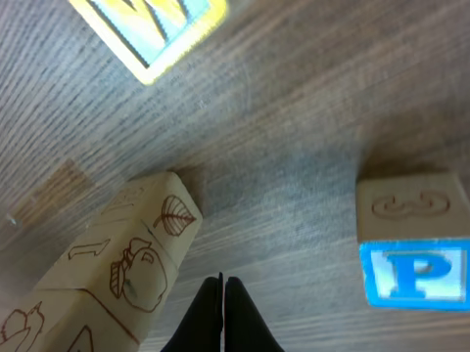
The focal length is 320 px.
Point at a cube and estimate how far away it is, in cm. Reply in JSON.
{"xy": [423, 247], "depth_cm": 8.4}
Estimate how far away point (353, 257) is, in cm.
13.4
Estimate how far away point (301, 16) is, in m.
0.088
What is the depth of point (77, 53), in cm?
11.6
